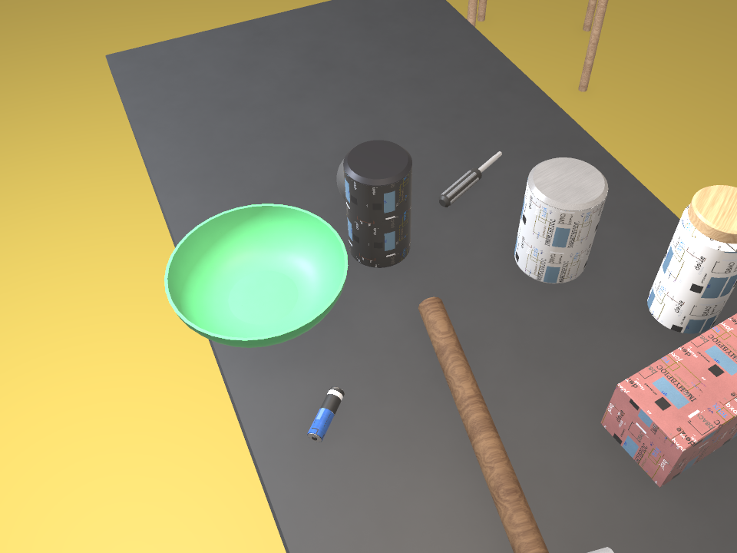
Can you tell how far the can near (378, 202) is from the camera in centimetres?
67.1 centimetres
Of the two, the battery near (325, 414) and the screwdriver near (464, 183), which one is farther back?
the screwdriver
What distance separates the spot at pixel (429, 87) from the camera in centimetres?
96.0 centimetres
Depth ordering question: the spot at pixel (86, 206) in front of the spot at pixel (584, 288) relative to the camera? True or false?
false
From this vantage point, how far off is the spot at pixel (322, 257) in centimetres?
73.1 centimetres
